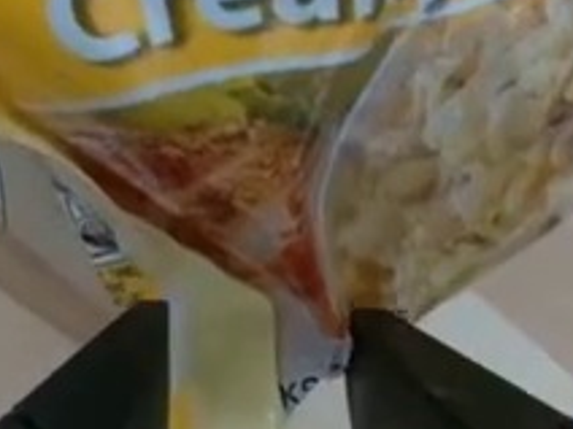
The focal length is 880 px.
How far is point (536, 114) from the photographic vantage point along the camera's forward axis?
10.0 cm

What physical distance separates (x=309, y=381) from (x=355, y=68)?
0.130ft

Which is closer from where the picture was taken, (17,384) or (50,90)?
(50,90)

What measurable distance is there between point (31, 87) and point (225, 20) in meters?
0.019

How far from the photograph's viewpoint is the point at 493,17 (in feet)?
0.306

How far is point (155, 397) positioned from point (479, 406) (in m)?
0.029

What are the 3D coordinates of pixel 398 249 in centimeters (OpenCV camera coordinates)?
(1.2, 0.4, 10.2)

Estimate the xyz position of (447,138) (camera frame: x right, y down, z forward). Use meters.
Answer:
(0.017, -0.008, 0.097)

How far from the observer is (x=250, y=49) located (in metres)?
0.083

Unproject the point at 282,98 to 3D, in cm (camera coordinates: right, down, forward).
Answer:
(-0.1, -1.1, 8.6)

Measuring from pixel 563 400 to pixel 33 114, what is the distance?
112mm

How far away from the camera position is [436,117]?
0.096 metres

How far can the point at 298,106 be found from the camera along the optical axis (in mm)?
87

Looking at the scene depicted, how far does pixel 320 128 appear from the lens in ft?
0.292

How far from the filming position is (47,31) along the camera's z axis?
7.6cm

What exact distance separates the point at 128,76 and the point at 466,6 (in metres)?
0.036

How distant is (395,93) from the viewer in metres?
0.092

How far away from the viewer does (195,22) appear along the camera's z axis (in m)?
0.080

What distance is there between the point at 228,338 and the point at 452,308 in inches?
2.15
